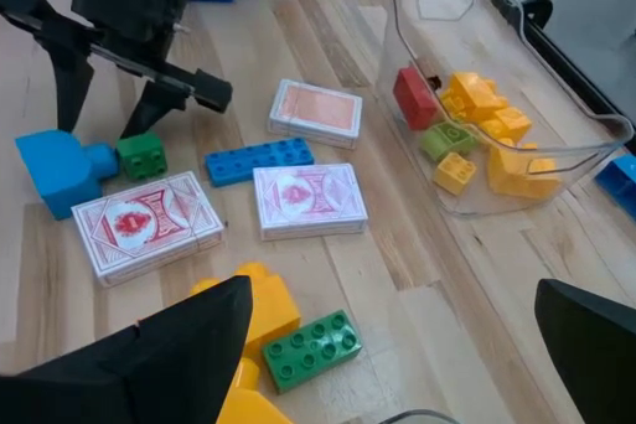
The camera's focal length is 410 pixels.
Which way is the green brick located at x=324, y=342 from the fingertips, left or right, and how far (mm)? left: 35 mm
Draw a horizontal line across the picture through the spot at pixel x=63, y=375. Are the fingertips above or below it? above
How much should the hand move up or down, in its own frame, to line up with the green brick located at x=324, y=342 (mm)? down: 121 mm
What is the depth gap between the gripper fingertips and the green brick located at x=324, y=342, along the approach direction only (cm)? 13.9 cm
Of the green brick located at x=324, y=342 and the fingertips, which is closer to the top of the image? the fingertips
